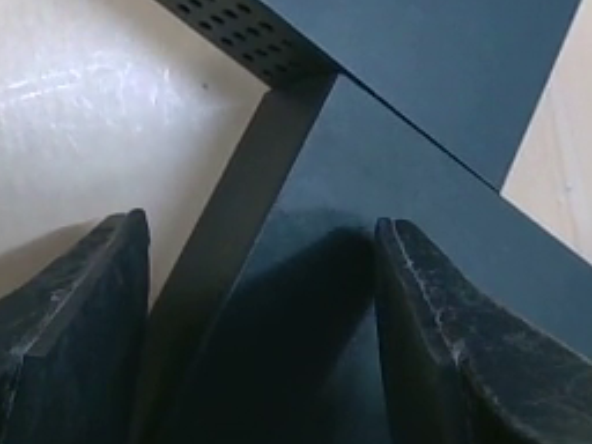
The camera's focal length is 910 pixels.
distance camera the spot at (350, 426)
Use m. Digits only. 0.143
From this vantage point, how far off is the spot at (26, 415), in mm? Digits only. 85
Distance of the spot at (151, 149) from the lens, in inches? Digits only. 6.1
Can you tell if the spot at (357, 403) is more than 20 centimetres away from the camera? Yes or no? No
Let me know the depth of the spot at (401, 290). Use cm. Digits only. 11.5
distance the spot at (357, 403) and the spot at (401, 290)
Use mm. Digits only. 35
